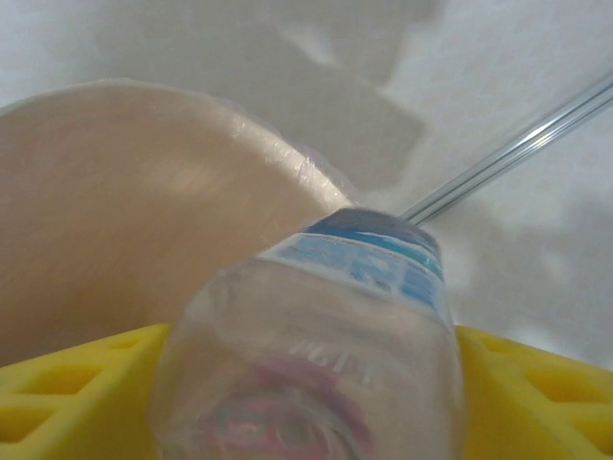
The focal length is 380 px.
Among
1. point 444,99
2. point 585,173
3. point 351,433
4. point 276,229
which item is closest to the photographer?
point 351,433

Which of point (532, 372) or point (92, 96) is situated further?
point (92, 96)

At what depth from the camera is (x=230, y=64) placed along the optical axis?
1.358 feet

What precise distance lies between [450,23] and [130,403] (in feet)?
1.622

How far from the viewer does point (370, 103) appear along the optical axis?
0.511 metres

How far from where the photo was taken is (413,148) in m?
0.623

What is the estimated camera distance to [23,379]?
6.6 cm

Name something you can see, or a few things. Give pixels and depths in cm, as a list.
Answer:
- bottle (316, 364): 6.9 cm

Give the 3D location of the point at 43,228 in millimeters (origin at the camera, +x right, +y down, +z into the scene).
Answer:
(-146, 0, 207)

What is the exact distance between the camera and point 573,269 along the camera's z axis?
1.921 feet

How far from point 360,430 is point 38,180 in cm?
18.1

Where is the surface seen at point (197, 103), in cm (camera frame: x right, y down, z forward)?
(-6.4, -7.5, 22.3)

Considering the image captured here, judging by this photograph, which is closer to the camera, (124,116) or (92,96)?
(92,96)

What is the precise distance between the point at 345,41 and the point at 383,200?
0.382 m

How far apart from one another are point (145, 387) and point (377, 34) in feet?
1.452

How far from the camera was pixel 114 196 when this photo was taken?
25.3 cm

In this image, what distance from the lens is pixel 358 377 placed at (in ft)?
0.223

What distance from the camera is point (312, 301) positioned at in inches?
3.05
